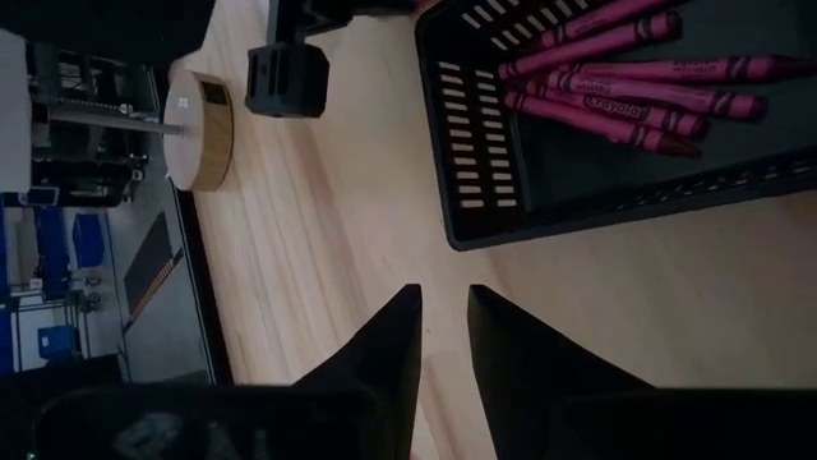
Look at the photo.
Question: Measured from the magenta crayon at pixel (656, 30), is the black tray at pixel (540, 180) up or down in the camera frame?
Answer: Down

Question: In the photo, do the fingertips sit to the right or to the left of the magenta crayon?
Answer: Left

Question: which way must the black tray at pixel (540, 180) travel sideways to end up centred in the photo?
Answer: Left

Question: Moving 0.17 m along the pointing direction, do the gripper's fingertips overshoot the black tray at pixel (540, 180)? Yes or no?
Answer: Yes

